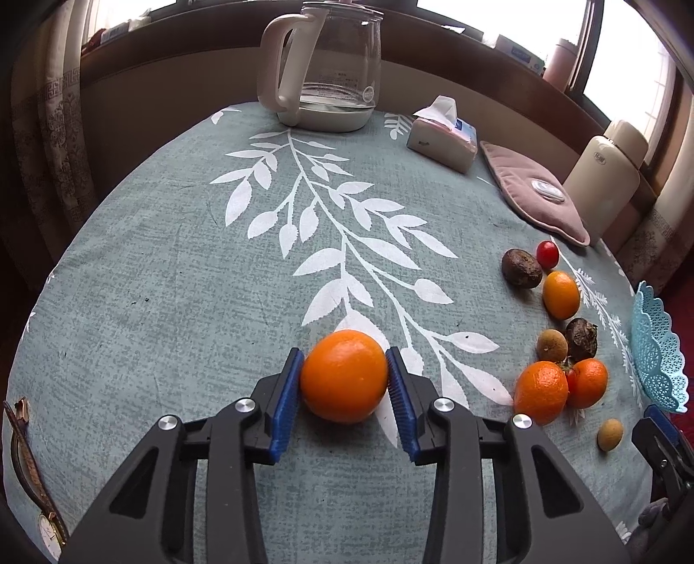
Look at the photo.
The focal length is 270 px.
Operator: Could you work out how the large orange at (345, 375) must move to reach the tissue pack at (442, 136), in terms of the camera's left/right, up/down and forward/back?
Robot: right by 12.7 cm, up by 22.9 cm and forward by 19.2 cm
Operator: Is the width of the large orange at (345, 375) shorter than 8.8 cm?
Robot: yes
